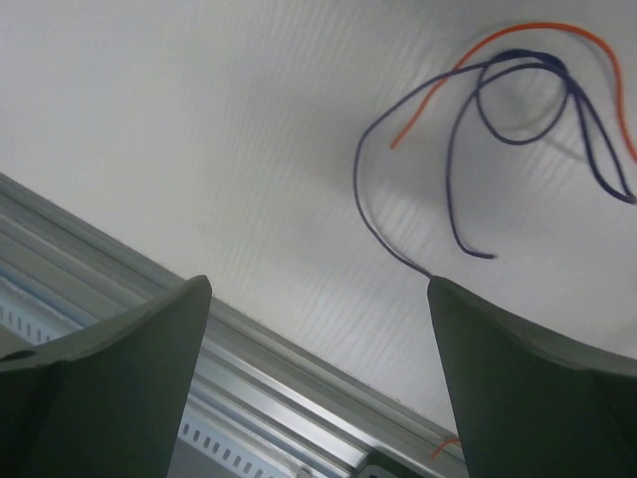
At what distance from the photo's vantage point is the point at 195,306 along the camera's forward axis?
0.135 meters

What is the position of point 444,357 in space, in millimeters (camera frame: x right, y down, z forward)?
(41, 41, 134)

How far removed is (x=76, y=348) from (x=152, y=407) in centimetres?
3.1

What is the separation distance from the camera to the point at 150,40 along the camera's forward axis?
0.714 ft

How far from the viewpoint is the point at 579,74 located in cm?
16.6

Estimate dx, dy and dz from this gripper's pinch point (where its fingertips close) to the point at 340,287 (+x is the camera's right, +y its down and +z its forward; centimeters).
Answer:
(1.2, 1.3, 9.2)

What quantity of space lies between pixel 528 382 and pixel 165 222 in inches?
9.45

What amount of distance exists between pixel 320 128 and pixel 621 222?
15.1cm

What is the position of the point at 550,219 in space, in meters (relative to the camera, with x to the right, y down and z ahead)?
(0.110, -0.008, 0.190)

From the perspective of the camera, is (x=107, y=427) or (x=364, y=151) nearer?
(x=107, y=427)

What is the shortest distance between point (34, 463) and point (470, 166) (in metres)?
0.190

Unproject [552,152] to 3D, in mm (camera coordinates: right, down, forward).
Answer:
(104, -38, 179)

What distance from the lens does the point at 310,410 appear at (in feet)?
0.946

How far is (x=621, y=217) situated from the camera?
0.181 m

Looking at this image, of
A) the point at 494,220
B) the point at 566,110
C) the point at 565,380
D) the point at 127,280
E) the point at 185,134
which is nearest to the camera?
the point at 565,380

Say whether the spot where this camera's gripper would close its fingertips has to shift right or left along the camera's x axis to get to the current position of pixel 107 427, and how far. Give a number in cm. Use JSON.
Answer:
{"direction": "left", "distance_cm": 4.4}

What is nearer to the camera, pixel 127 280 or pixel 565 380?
pixel 565 380

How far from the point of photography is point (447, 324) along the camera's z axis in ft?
0.428

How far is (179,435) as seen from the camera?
1.142 ft

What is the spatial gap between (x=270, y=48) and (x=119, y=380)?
173mm

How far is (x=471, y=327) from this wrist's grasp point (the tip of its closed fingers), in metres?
0.059

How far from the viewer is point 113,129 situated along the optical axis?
0.813 feet

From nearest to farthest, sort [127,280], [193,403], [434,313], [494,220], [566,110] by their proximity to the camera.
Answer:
[434,313] → [566,110] → [494,220] → [127,280] → [193,403]

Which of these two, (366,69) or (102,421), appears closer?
(102,421)

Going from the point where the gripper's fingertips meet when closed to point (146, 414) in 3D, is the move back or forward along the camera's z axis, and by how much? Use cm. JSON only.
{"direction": "back", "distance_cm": 5.1}

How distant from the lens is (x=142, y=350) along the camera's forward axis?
96mm

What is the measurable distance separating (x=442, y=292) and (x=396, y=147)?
0.090 metres
